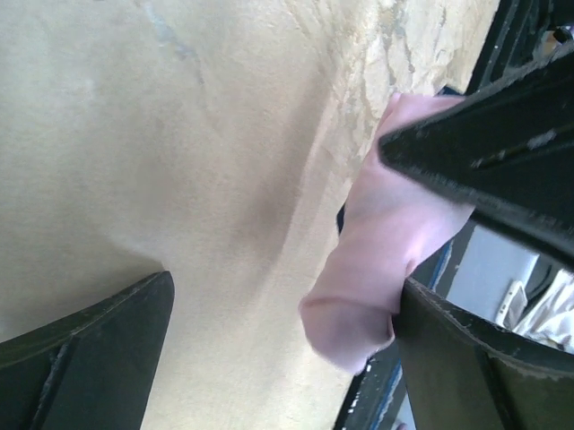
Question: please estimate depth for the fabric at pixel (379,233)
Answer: 0.135 m

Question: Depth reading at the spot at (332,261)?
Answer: 0.142 m

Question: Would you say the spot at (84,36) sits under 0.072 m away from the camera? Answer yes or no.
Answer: No

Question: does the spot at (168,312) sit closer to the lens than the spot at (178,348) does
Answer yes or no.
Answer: Yes

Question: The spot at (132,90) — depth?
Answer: 0.123 m

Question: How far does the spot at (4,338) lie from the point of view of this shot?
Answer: 0.120 m

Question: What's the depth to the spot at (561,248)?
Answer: 0.117 m

